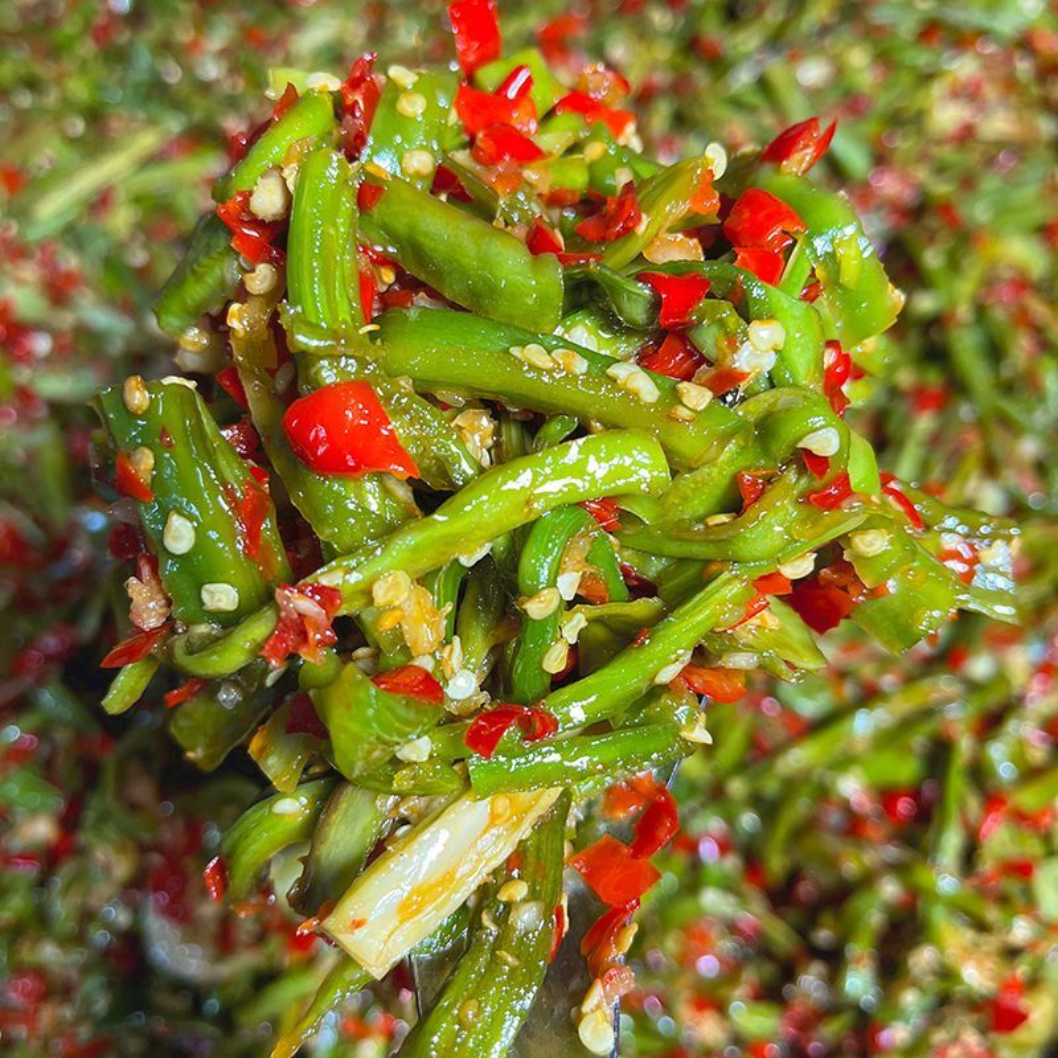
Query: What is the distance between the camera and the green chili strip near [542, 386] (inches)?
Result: 6.0 inches
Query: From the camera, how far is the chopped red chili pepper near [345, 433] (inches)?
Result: 5.8 inches
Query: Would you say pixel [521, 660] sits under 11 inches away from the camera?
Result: yes
